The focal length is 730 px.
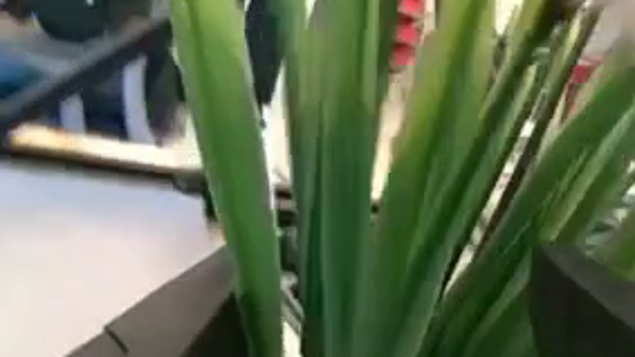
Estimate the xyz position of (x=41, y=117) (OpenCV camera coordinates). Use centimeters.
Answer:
(-21.6, -4.8, 57.5)

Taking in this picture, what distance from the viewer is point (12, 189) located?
21.76 inches

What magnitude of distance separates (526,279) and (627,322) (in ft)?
0.096

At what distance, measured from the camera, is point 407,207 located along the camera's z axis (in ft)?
0.314

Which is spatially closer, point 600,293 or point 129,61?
point 600,293

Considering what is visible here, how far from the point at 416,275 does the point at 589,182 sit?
0.093ft

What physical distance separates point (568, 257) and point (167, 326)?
5.4cm

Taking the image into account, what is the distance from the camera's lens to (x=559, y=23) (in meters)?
0.095

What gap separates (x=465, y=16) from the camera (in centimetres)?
9.1

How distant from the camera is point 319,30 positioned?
0.286 feet

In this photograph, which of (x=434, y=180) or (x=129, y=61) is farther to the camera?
(x=129, y=61)

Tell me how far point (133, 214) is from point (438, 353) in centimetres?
51.1

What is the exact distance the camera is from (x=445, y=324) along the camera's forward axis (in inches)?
4.13

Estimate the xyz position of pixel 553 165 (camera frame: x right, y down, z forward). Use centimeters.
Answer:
(3.3, -0.2, 10.0)

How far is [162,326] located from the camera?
0.076 m

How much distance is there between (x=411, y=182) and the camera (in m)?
0.095

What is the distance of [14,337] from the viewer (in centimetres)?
38.9

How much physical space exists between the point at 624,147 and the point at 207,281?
2.36 inches

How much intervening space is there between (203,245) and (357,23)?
50.7 cm

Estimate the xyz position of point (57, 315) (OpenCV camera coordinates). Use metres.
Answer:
(-0.149, 0.078, 0.423)
